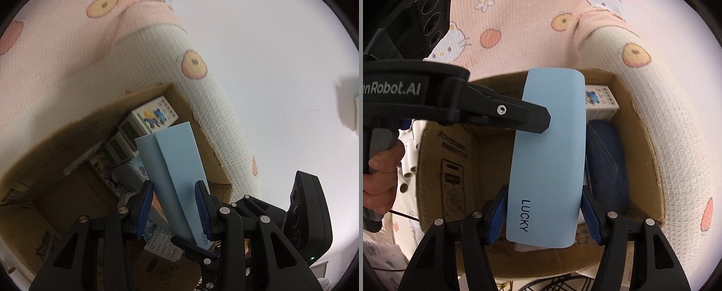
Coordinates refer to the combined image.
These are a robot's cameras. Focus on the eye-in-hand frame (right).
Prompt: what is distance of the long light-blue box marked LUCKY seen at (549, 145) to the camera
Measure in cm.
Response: Maybe 10.6 centimeters.

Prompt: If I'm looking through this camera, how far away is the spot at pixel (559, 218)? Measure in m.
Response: The camera is 0.098 meters from the spot at pixel (559, 218).

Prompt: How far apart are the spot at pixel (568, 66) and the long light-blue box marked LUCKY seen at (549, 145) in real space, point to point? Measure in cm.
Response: Approximately 38.5 centimeters.

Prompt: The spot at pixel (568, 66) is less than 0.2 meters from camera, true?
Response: no

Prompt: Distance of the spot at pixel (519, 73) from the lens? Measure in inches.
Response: That's 6.6 inches.

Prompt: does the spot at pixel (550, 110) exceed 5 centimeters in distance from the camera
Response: yes

